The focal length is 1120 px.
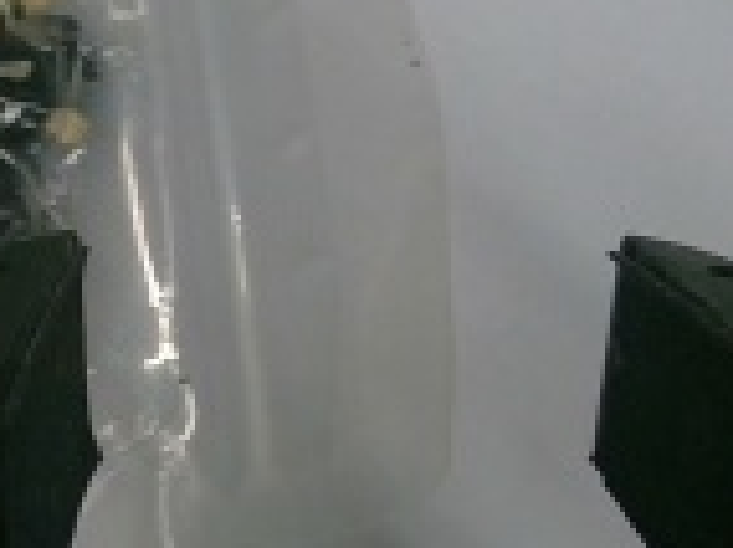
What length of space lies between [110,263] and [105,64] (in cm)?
3.0

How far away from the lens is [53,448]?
0.09 metres

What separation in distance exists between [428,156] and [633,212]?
1.17 inches

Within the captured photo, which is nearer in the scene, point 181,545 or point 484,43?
point 181,545

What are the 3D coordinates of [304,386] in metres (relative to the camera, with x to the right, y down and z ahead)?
(-0.009, 0.015, 0.150)

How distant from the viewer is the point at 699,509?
89 millimetres

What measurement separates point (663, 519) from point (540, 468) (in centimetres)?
5.2

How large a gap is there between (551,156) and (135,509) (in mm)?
77

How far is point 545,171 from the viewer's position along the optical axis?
0.535 ft

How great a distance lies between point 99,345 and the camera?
152mm

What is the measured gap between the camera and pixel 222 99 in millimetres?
169

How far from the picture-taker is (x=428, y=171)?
0.16 metres

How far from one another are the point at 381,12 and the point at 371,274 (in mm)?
45

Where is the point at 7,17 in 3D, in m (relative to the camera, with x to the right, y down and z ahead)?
(-0.052, -0.037, 0.158)

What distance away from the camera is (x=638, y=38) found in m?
0.17

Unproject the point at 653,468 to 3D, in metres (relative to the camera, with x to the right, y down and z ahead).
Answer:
(0.024, 0.016, 0.096)

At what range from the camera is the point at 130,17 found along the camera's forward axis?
171 millimetres

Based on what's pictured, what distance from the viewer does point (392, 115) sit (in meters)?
0.17

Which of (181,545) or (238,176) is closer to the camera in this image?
(181,545)

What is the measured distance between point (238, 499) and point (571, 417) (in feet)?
0.15
